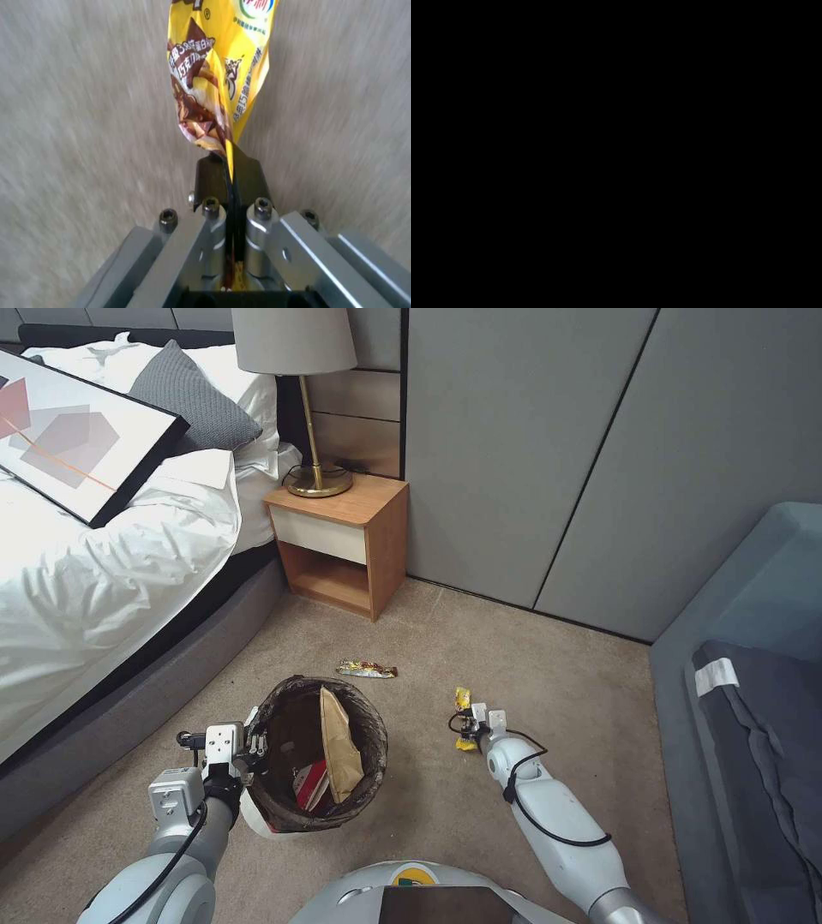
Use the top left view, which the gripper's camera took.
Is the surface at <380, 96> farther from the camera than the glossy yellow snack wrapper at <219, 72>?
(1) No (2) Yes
2
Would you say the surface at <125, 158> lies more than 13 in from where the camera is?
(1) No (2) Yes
1
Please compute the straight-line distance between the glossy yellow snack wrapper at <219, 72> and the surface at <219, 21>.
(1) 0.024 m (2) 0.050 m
1
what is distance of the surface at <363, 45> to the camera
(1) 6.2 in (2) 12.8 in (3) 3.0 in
1
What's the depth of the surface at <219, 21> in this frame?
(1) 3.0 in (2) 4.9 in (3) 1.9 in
2
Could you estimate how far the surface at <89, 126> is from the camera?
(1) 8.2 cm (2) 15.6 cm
2
